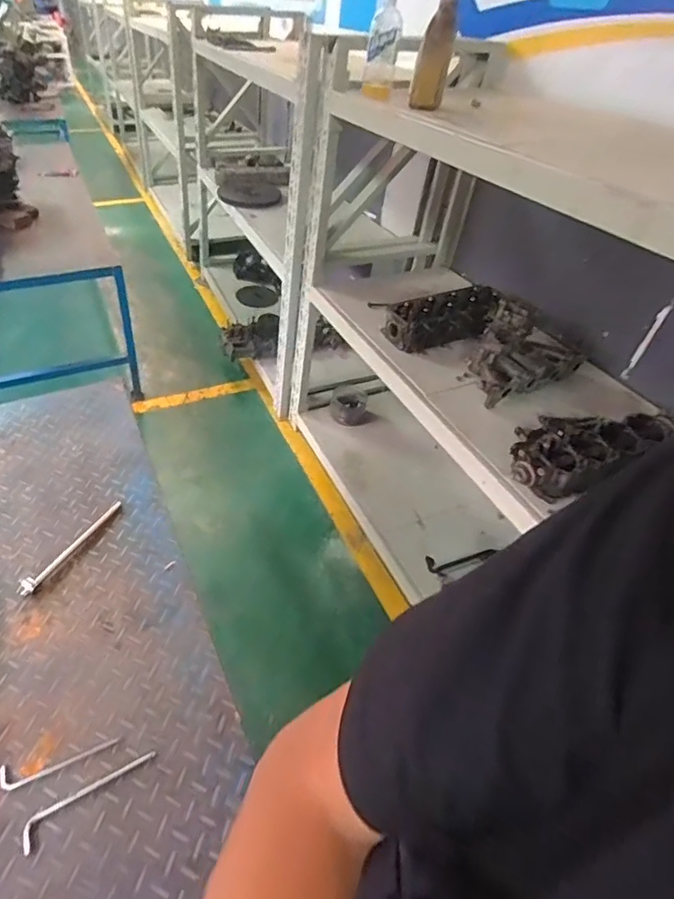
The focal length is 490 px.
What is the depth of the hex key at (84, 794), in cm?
72.1
